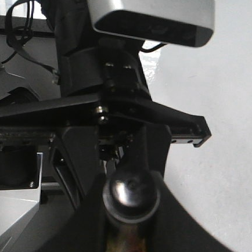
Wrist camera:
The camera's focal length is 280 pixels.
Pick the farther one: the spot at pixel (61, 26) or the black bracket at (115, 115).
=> the spot at pixel (61, 26)
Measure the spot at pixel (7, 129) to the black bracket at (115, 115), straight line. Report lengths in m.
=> approx. 0.062 m
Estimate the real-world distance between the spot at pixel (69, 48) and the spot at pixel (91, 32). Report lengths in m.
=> approx. 0.018 m
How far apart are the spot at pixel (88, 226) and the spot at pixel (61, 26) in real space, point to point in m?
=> approx. 0.160 m
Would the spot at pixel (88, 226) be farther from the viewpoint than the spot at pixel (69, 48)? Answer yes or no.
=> no
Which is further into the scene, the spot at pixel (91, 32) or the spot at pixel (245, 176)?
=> the spot at pixel (245, 176)
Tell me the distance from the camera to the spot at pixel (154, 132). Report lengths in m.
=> approx. 0.177 m
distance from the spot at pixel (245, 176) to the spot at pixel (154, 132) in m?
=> approx. 0.199 m
